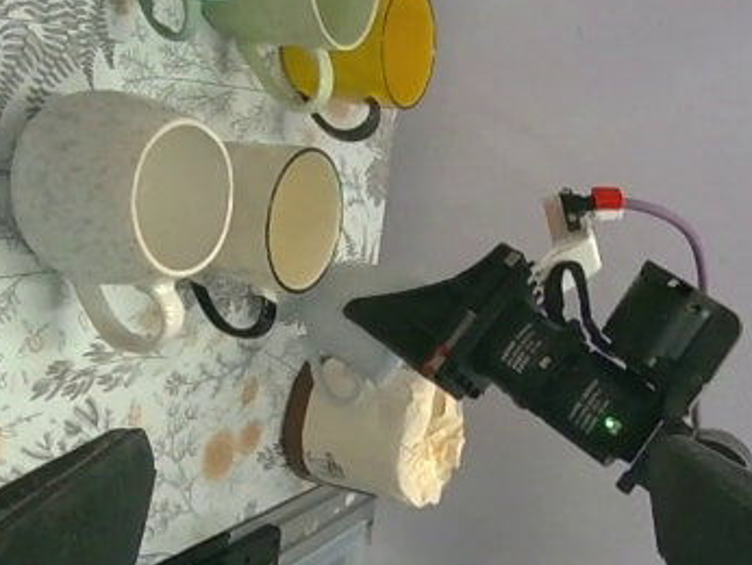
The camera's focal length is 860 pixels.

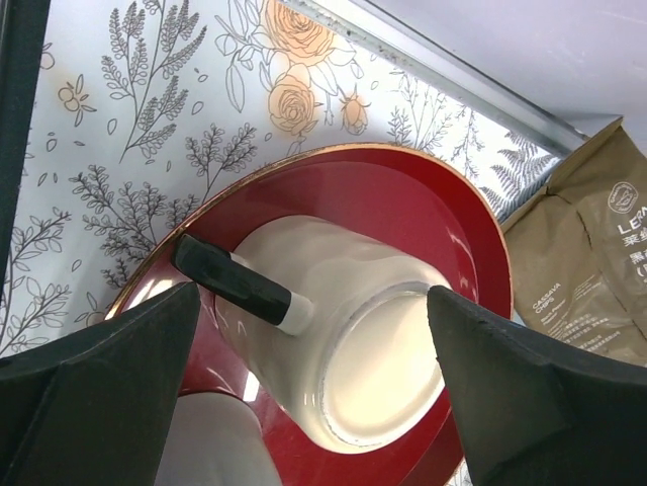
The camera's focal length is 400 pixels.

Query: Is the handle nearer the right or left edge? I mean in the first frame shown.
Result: left
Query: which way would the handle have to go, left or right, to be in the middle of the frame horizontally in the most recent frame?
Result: right
